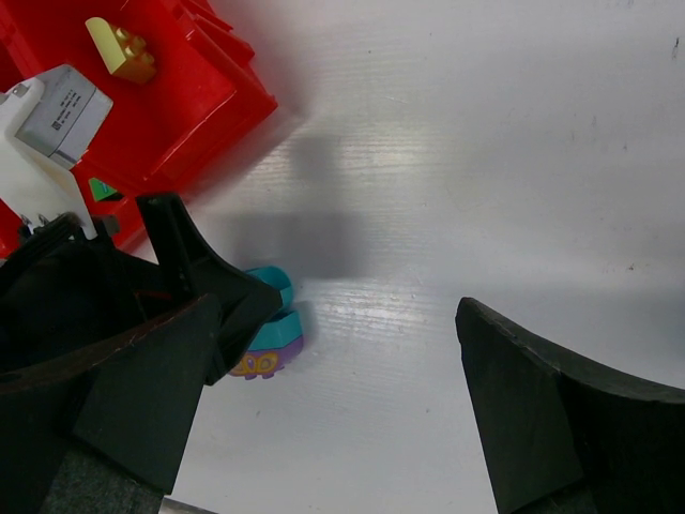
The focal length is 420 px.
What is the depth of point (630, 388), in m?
0.07
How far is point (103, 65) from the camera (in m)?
0.33
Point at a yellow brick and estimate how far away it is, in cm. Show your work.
Position in the image: (120, 51)
Edge pixels: (101, 58), (142, 38)
Apparent span = √((142 - 101)² + (58 - 38)²) = 46 px
Real span ≈ 3.4 cm
Distance = focal length · real span / apparent span = 420 · 3.4 / 46 = 31.0 cm
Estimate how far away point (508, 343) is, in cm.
10.0
